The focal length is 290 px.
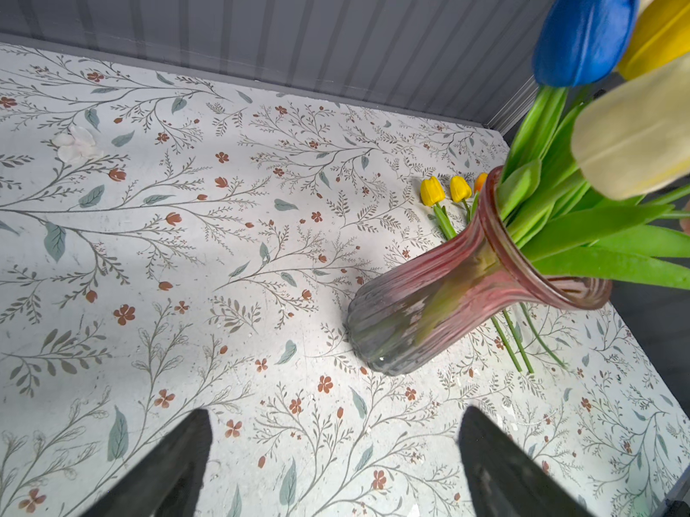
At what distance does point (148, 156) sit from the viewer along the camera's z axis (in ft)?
1.08

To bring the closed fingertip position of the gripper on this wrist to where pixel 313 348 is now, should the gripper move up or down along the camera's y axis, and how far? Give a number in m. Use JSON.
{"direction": "down", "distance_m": 0.041}

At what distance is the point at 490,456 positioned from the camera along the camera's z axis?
79mm

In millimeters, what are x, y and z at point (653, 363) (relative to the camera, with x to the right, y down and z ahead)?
(599, 192, 589)

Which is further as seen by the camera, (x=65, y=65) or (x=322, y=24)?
(x=322, y=24)

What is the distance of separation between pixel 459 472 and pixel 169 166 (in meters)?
0.46

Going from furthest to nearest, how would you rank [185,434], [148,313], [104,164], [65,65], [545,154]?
1. [65,65]
2. [104,164]
3. [148,313]
4. [545,154]
5. [185,434]

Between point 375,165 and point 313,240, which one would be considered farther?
point 375,165

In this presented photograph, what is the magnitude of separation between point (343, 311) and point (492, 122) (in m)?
0.70

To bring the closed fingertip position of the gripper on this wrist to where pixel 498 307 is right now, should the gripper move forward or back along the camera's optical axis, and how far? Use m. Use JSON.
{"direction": "forward", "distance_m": 0.124}

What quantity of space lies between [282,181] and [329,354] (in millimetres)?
226

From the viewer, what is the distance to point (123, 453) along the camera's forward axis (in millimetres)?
213

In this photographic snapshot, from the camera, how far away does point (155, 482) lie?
0.07 metres

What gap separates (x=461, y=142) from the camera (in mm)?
654

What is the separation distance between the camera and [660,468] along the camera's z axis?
45.7cm

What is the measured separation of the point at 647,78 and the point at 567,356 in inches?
20.46

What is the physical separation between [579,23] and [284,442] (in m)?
0.32

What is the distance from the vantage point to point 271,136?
0.43 meters

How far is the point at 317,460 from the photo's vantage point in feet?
0.88

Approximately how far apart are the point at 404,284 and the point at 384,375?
125mm

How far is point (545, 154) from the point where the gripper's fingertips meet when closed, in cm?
17.4

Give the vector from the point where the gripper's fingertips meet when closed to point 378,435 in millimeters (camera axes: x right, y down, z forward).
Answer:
(37, 121, 206)

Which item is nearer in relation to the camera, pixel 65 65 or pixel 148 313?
pixel 148 313

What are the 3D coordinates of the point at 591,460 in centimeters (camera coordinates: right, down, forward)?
(33.4, 25.7, 40.7)

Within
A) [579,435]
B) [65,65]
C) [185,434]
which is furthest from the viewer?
[579,435]

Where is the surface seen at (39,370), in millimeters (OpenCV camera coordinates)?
(-235, 80, 213)

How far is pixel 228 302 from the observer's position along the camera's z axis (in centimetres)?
29.6
